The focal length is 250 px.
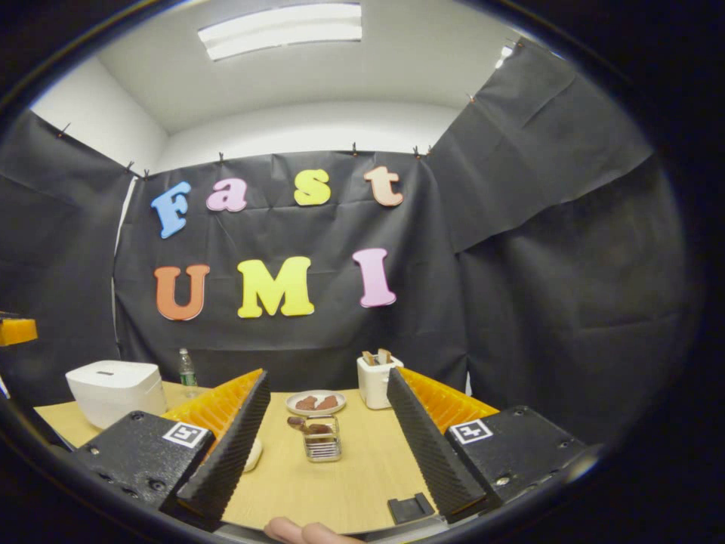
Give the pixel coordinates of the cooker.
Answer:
(114, 389)

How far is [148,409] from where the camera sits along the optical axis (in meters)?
0.318

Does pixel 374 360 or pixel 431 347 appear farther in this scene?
pixel 431 347

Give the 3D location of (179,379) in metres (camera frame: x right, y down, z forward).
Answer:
(-0.835, 0.585, 0.783)

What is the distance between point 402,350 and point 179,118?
294.9 cm

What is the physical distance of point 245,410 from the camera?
9.4 cm

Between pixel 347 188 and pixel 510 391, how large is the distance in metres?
1.395

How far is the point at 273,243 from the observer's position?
1115 mm

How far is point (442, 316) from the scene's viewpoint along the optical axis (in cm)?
111.1

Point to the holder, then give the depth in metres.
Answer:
(322, 444), 0.375 metres

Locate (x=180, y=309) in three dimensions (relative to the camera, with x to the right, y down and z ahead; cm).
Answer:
(-85.3, 20.2, 89.2)

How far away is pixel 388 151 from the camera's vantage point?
1442mm

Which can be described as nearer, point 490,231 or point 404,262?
point 490,231

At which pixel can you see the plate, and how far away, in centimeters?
(315, 403), 70.6 centimeters

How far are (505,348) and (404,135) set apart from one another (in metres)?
1.940

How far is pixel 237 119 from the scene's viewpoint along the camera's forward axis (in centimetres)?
166.1

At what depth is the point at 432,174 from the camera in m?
1.337

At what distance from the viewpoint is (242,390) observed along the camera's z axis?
0.374 ft

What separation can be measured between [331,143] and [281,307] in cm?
124.6

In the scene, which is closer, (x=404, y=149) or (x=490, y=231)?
(x=490, y=231)
